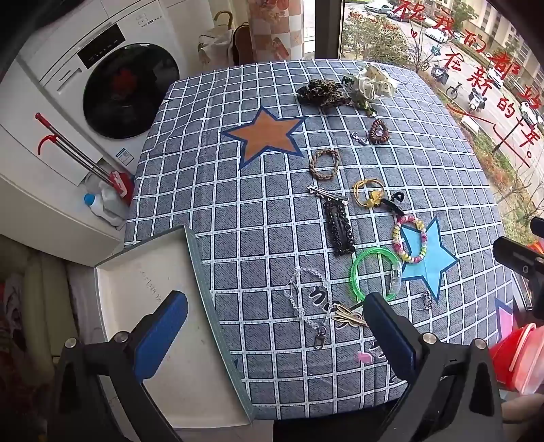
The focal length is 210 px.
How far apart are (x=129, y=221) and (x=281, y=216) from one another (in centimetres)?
28.5

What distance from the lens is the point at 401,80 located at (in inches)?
15.71

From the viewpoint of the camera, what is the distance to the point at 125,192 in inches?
31.79

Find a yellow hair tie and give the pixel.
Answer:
(367, 194)

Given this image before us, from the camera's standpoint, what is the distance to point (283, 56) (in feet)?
1.82

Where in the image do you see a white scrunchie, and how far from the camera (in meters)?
(372, 83), 0.311 meters

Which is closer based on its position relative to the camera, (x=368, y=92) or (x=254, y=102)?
(x=368, y=92)

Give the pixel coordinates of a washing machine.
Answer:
[112, 85]

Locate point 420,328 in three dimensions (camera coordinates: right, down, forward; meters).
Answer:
(0.217, 0.142, 0.232)

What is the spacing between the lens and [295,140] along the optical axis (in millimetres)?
342

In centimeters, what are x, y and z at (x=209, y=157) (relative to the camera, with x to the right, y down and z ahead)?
(-11.7, -13.4, 35.0)

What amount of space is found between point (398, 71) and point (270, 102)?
447 mm

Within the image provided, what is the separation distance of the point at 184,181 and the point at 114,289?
0.790 ft

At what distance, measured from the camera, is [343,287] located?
10.46 inches

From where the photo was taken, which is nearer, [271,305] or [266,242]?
[271,305]

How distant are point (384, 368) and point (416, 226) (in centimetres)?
22.2

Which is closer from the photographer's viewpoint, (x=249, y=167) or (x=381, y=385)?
(x=381, y=385)

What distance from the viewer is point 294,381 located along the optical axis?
0.23 meters

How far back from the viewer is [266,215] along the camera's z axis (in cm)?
30.7

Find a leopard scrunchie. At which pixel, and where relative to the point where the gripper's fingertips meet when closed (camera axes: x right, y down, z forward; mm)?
(323, 92), offset (97, -310, 208)

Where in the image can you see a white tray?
(153, 299)

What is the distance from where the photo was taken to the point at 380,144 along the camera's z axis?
0.33 meters

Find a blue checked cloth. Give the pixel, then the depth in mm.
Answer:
(238, 211), 313 mm
